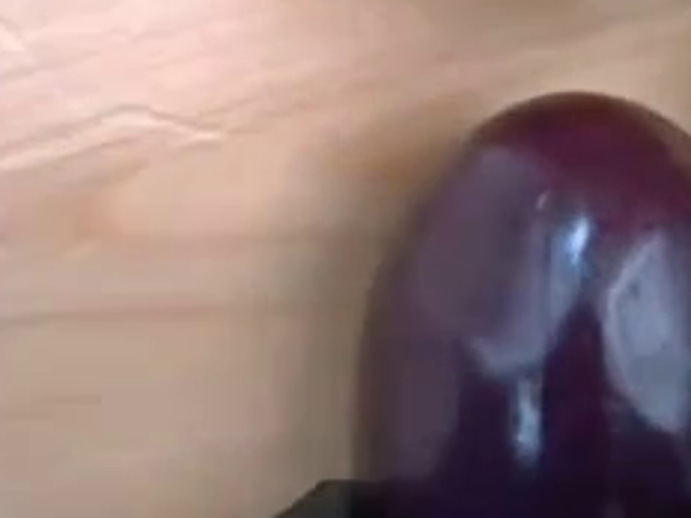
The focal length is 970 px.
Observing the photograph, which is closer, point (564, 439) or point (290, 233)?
point (564, 439)

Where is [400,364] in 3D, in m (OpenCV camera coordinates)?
(0.005, 0.010, 0.091)

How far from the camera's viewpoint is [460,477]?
0.280 ft

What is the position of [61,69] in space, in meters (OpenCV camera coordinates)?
(-0.027, -0.018, 0.098)

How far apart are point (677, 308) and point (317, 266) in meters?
0.043

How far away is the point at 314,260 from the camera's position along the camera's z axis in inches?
4.36

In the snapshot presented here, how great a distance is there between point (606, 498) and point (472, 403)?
0.015 meters

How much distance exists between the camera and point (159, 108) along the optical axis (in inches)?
4.00

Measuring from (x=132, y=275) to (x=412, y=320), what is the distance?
0.105ft

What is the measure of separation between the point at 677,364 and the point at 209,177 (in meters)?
0.052

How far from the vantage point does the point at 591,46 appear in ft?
0.386

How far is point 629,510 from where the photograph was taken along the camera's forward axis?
0.082 m

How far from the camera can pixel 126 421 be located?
0.351 ft

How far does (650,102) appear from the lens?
0.123 meters

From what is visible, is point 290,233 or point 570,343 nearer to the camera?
point 570,343

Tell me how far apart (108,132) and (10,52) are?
0.037ft

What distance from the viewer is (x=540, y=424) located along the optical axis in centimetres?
8.2

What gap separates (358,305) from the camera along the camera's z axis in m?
0.114

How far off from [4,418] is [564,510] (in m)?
0.058

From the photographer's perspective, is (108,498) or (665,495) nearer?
(665,495)

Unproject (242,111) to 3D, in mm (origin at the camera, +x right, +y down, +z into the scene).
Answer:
(-10, -15, 105)
